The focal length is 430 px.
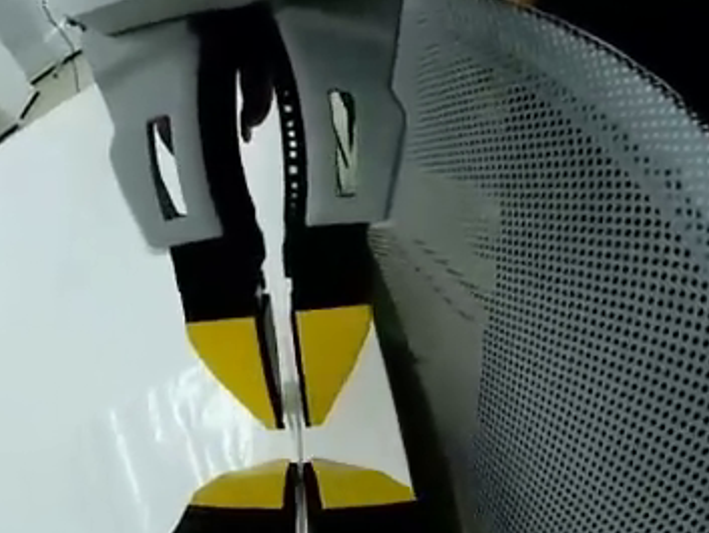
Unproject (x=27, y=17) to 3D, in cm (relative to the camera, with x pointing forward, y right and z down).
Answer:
(309.2, -355.2, -286.3)

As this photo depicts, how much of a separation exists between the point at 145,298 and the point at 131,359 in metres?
0.053

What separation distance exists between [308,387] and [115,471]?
7.33 inches

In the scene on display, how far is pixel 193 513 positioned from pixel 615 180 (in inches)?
6.38

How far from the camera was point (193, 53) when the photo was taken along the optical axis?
3.84 inches

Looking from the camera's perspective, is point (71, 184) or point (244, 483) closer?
point (244, 483)

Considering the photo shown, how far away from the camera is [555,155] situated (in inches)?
6.16

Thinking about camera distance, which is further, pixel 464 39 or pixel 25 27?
pixel 25 27

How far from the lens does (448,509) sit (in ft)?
0.649

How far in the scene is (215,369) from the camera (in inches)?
5.58

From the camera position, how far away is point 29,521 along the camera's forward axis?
0.207 meters

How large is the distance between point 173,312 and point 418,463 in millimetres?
201

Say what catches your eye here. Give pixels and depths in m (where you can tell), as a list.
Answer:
- thin clear bag seal [294,383]
- white table [41,441]: 0.248 m

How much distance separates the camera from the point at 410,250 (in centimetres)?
25.5

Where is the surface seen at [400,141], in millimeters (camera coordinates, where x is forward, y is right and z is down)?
(118, 14, -35)

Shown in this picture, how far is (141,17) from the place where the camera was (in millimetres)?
81

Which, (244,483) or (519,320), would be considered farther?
(519,320)

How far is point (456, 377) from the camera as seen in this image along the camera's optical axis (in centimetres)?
22.5
